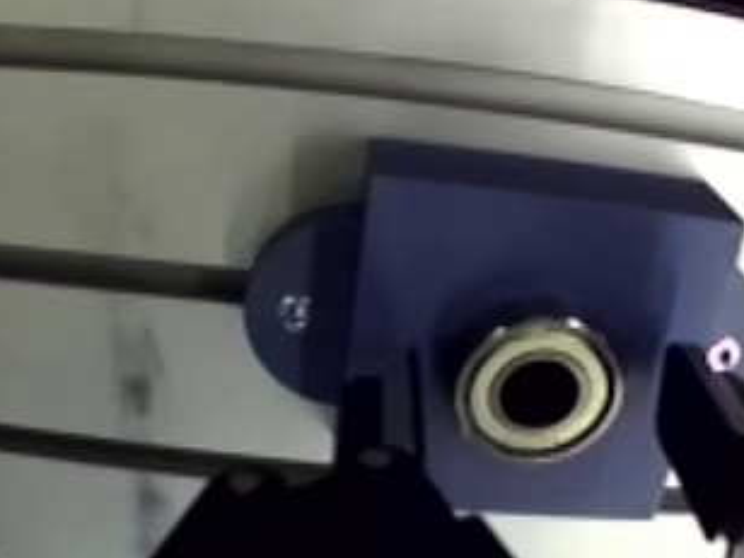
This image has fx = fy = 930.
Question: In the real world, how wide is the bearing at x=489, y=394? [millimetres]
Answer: About 30mm.

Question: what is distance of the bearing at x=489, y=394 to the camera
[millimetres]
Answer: About 178mm.

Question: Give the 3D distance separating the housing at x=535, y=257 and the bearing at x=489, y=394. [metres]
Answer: About 0.028m.

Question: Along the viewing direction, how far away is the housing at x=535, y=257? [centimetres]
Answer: About 17.5cm.

